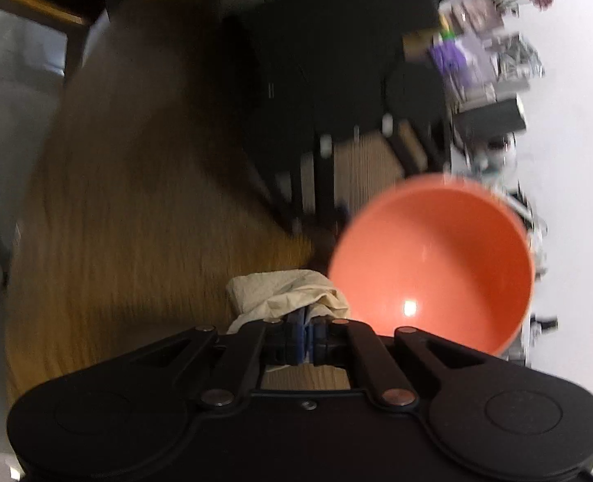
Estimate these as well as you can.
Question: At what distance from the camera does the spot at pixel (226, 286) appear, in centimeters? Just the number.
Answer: 16.6

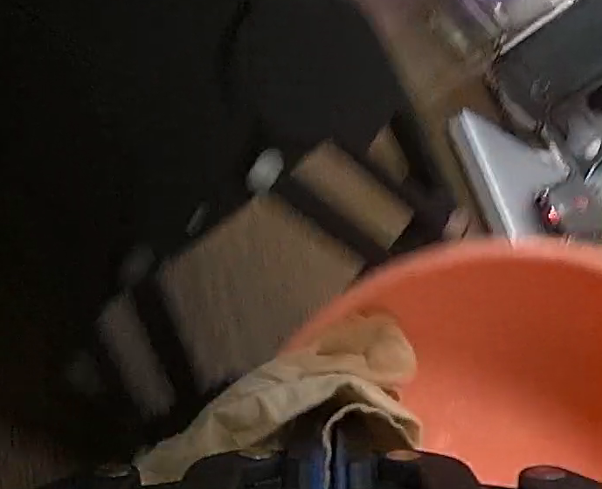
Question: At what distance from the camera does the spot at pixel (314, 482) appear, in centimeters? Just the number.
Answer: 10.2

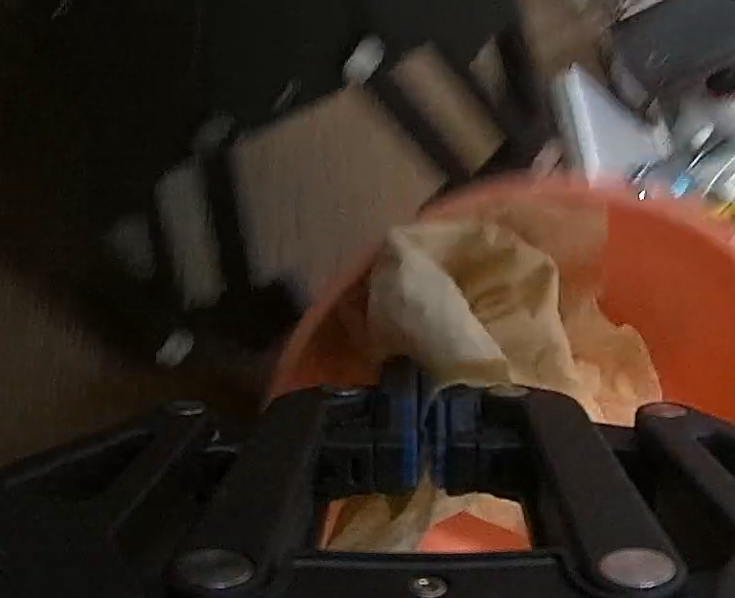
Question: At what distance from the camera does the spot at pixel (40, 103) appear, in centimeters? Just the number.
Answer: 20.6

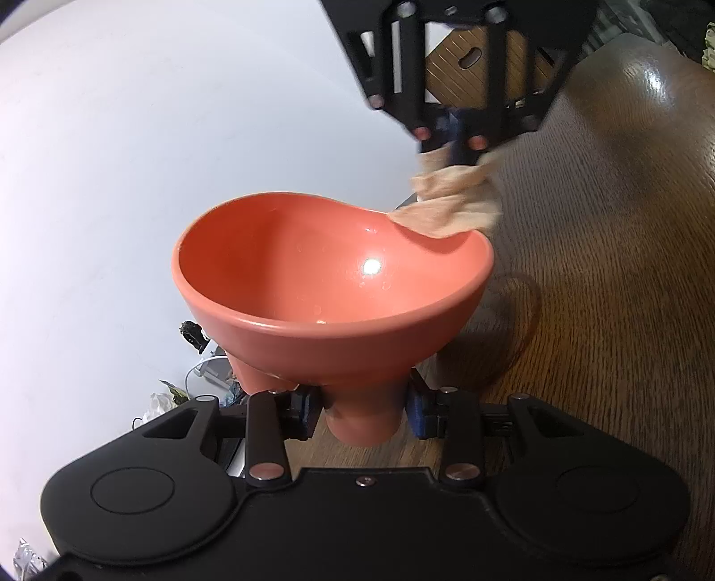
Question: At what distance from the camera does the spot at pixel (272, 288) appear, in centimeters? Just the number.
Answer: 18.7

